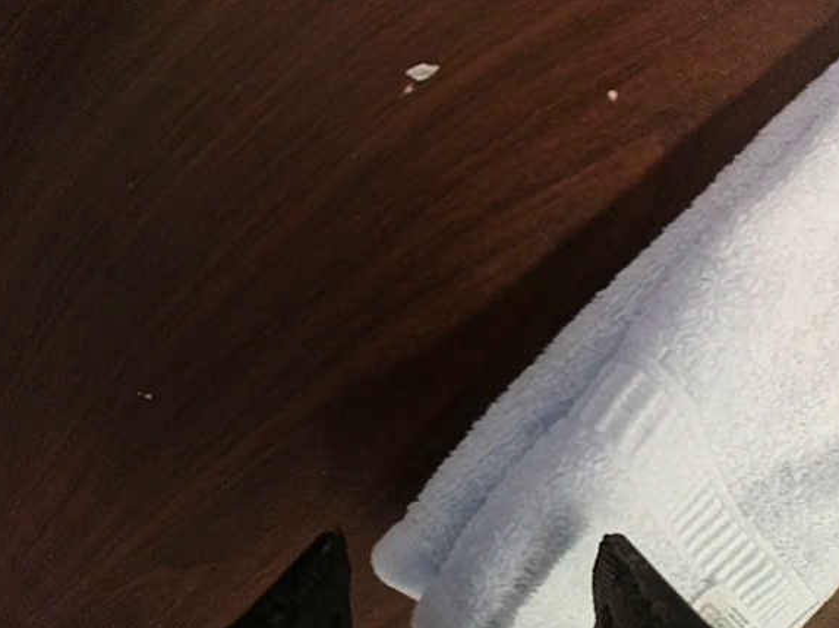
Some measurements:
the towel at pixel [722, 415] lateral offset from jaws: 7 centimetres right
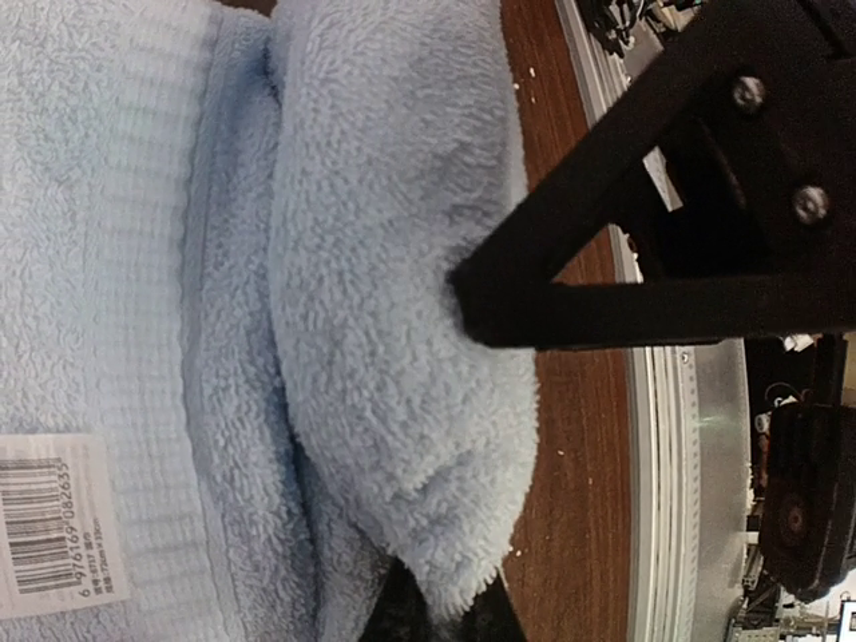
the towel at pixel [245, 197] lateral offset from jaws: 4 centimetres left
